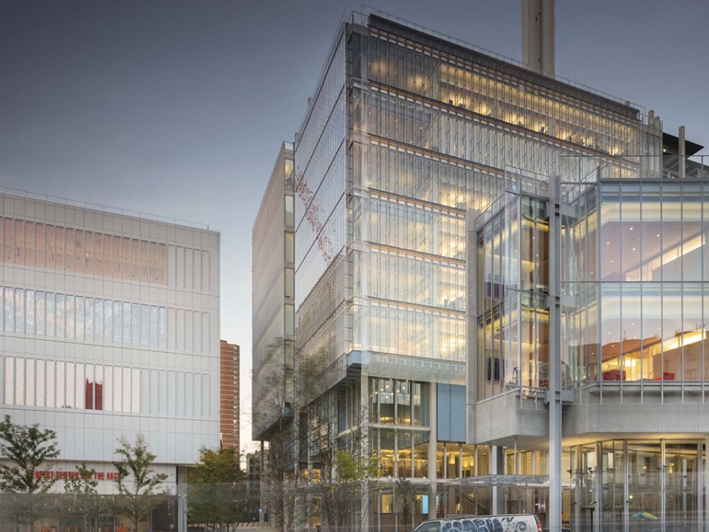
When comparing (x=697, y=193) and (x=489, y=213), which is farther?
(x=489, y=213)

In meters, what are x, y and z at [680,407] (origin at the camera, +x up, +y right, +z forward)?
(-5.79, 13.37, 41.43)

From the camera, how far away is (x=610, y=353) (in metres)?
42.5

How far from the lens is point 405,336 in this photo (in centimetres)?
7627

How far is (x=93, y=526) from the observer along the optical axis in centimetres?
5014

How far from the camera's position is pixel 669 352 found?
4181 centimetres

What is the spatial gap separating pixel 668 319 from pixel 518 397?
7.35 meters

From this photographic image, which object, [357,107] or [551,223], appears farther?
[357,107]

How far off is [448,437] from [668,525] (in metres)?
39.3

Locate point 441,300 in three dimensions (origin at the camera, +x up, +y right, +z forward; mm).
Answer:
(-2610, 6695, 78256)

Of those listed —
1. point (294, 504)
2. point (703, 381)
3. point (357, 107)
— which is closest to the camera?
point (703, 381)

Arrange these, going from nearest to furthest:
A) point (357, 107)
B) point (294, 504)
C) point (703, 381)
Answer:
1. point (703, 381)
2. point (294, 504)
3. point (357, 107)

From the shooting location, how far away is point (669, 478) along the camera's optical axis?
42228 mm

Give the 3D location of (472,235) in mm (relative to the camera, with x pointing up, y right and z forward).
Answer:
(1557, 6025, 52331)

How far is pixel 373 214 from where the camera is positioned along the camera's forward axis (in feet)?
247

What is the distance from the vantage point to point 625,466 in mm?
43275

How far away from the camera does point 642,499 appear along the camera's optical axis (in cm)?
4159

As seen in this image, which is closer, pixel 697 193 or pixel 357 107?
pixel 697 193

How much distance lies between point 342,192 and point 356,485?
32.7m

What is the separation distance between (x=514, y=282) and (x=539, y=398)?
536 centimetres

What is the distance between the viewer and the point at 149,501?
56.7m

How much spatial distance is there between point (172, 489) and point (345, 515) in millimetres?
31140

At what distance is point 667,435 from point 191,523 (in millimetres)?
25248
